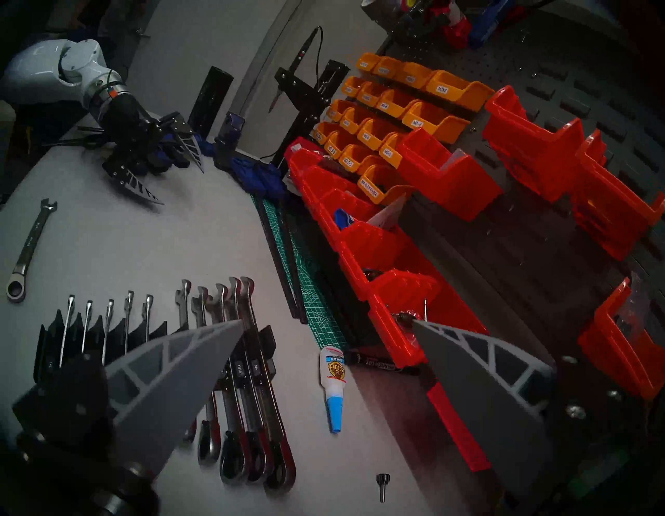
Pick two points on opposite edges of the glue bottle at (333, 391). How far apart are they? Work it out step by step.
True span ≈ 10.7 cm
Endpoints: (331, 346), (335, 433)
Span in pixels = √((335 − 331)² + (433 − 346)²) = 87 px
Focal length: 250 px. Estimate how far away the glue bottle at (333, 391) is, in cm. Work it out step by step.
Depth = focal length × true span / span in pixels = 250 × 10.7 / 87 = 30.7 cm
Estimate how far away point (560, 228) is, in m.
0.31
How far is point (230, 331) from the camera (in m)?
0.10
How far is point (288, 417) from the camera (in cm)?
25.7
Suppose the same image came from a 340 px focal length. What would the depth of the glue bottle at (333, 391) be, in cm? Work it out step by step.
Depth = focal length × true span / span in pixels = 340 × 10.7 / 87 = 41.8 cm
